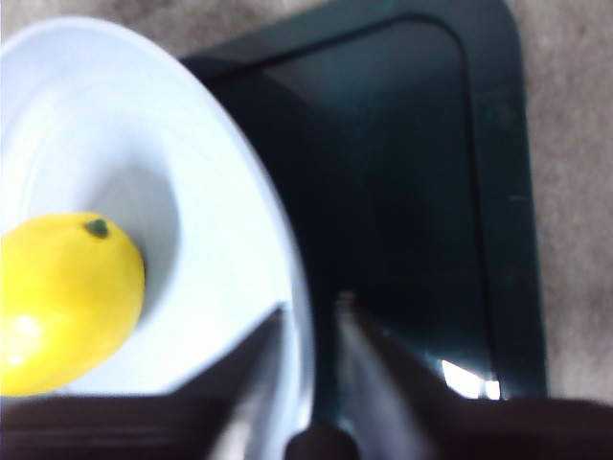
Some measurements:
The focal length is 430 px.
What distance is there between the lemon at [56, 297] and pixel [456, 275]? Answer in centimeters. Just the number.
11.8

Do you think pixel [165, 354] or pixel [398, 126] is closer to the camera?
pixel [398, 126]

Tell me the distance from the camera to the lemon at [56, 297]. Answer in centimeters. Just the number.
13.1

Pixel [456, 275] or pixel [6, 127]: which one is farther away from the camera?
pixel [6, 127]

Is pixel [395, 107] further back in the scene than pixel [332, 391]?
No

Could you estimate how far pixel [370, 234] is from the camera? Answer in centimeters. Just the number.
13.1

